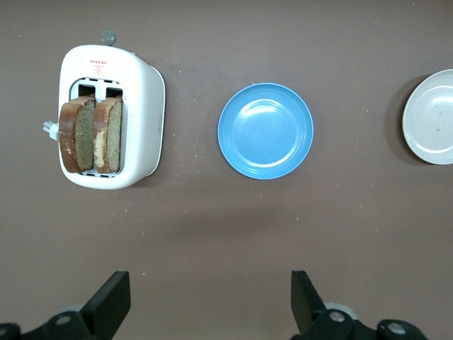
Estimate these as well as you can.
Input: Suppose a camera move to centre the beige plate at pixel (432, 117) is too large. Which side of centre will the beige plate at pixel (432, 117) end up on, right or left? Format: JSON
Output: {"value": "left"}
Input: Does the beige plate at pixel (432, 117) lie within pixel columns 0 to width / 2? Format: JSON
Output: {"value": "no"}
